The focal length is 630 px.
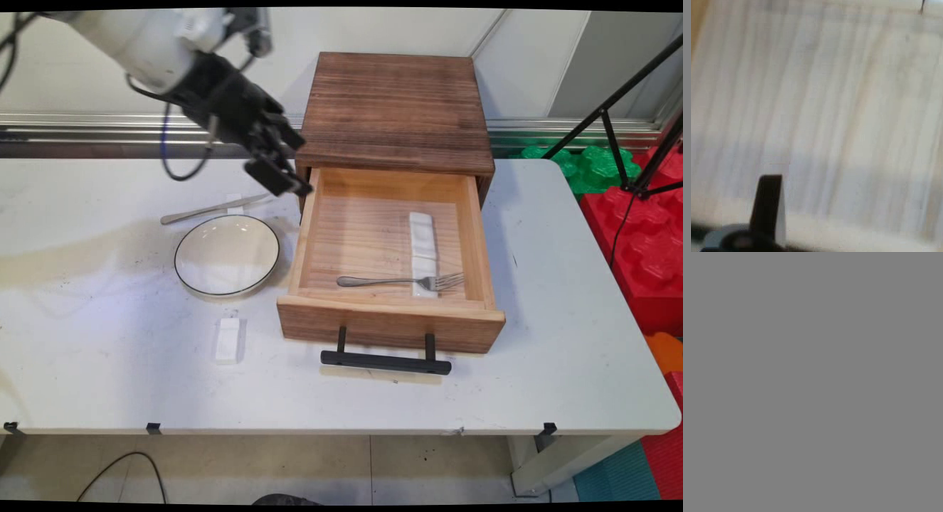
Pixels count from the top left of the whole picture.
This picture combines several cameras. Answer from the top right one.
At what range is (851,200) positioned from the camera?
0.418 m

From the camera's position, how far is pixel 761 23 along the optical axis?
1.504ft

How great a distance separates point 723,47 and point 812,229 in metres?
0.182

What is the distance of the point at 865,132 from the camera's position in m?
0.429

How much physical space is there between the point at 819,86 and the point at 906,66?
6.2 cm

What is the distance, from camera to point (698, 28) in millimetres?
462

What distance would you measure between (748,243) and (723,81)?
12.97 inches

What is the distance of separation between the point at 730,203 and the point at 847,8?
187 millimetres

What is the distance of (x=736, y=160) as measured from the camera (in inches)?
17.01

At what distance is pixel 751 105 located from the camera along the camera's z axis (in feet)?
1.450

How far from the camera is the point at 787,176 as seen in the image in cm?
42.6

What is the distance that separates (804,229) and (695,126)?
0.147 metres

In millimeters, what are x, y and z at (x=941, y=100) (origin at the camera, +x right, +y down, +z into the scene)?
(85, -17, 430)

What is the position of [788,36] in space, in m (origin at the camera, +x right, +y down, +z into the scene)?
(-0.021, -0.065, 0.454)

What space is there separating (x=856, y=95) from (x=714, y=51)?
10.9 centimetres

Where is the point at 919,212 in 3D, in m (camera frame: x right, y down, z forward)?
(0.066, 0.056, 0.412)

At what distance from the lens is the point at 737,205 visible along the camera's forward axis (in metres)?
0.336

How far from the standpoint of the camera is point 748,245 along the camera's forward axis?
0.127 m
